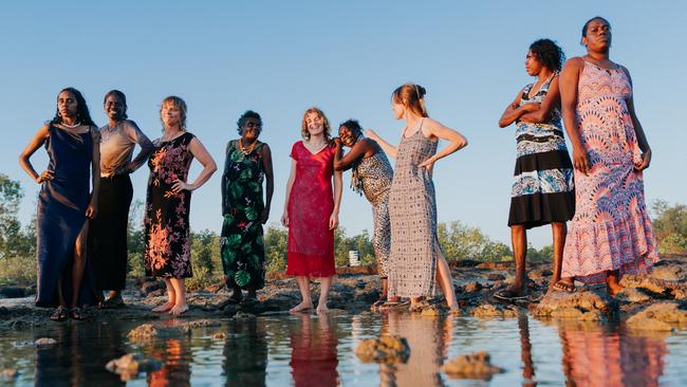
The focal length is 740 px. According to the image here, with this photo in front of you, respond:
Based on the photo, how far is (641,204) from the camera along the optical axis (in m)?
6.61

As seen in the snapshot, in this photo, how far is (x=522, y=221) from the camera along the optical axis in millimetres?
6867

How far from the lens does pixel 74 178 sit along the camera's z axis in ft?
24.4

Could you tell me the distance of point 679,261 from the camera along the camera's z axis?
12469 mm

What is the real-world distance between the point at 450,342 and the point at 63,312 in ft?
14.6

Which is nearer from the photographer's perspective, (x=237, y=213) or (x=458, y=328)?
(x=458, y=328)

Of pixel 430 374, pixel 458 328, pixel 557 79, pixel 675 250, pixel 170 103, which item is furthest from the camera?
pixel 675 250

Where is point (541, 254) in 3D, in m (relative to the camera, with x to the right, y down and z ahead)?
(7.51, 2.30, 28.22)

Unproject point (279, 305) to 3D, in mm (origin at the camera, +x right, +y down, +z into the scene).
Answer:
(-745, 1299, 8672)

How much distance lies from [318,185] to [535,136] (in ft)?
8.71

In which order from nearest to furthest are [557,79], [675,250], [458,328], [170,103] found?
1. [458,328]
2. [557,79]
3. [170,103]
4. [675,250]

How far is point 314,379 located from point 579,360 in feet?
3.71

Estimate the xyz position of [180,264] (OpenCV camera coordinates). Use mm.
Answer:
(-1769, 773, 8062)

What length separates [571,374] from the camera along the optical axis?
2.73 meters

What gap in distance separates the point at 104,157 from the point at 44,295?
178cm

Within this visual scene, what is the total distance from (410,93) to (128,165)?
3314 mm

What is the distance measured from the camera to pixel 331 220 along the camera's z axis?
8500 mm

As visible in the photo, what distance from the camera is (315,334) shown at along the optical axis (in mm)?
4816

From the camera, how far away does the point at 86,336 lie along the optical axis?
17.3 feet

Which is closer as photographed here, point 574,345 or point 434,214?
point 574,345

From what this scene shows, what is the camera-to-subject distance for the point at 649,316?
15.8 ft

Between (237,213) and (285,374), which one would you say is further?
(237,213)

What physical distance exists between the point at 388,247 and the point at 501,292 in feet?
6.28
